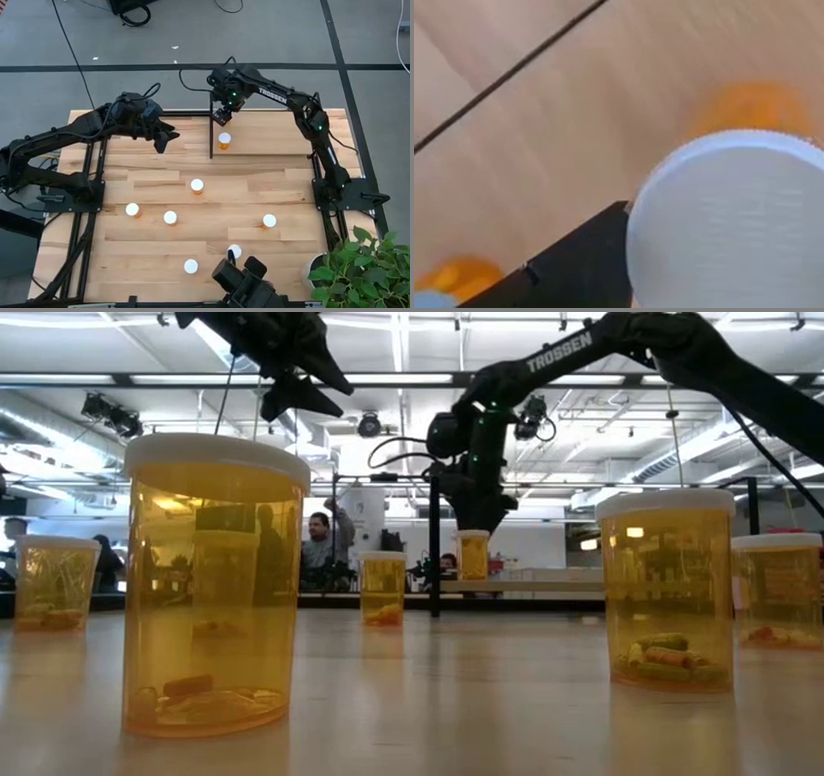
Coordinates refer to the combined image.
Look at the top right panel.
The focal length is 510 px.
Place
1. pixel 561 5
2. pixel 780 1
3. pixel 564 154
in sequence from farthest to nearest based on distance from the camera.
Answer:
pixel 561 5 > pixel 564 154 > pixel 780 1

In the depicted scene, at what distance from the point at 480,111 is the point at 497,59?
0.160 feet

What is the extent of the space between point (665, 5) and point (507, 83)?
0.057 meters

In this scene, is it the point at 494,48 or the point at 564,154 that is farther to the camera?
the point at 494,48

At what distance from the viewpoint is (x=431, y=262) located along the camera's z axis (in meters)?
0.190

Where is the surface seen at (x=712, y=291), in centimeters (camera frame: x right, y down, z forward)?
(1.7, 2.5, 9.3)

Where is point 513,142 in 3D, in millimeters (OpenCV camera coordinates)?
(-34, -4, 176)

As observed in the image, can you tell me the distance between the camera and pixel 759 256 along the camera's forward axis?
0.089m

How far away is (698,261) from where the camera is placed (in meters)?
0.092

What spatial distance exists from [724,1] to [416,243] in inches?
5.25

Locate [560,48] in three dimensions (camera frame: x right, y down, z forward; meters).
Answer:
(-0.018, -0.034, 0.166)

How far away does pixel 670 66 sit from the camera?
0.161 meters

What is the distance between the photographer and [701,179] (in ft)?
0.292

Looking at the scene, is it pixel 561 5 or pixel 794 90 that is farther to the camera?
pixel 561 5

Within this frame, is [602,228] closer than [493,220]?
Yes

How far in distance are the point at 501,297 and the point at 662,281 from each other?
0.116 ft

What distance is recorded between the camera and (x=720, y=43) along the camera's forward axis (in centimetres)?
15.7

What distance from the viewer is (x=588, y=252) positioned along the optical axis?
0.264ft

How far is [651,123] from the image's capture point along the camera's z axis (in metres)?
0.166

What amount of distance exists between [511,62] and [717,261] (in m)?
0.150

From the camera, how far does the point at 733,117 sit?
0.151 m

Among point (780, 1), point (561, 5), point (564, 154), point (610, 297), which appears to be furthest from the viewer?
point (561, 5)
